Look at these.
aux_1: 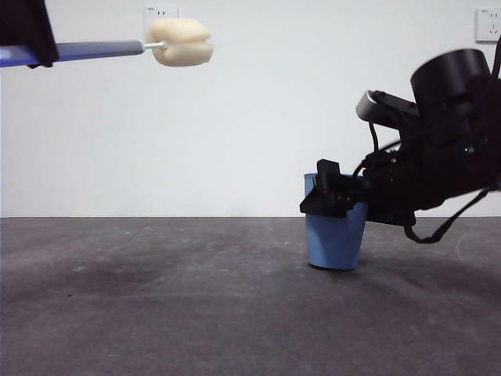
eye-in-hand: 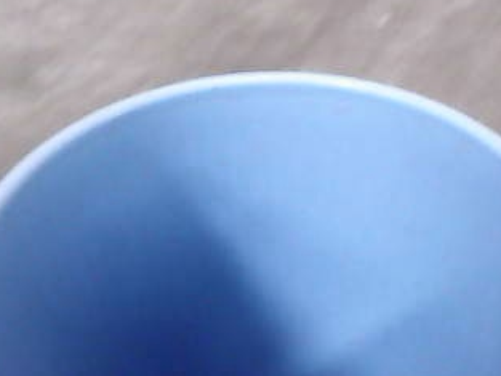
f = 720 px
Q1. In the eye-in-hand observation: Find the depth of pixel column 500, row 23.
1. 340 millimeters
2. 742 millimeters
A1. 1

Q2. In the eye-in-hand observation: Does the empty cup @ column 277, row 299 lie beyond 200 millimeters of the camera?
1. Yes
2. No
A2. 2

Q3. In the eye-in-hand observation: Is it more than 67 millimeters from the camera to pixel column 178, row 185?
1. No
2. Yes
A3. 2

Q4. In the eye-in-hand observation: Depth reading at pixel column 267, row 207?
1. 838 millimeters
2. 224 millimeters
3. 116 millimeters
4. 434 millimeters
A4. 3

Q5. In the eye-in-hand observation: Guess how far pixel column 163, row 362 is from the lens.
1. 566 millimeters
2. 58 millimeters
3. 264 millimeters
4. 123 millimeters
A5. 4

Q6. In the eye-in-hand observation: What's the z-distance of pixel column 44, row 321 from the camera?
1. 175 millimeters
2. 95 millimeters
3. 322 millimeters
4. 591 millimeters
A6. 2

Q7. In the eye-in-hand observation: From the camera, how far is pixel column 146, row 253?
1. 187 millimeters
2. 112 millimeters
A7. 2

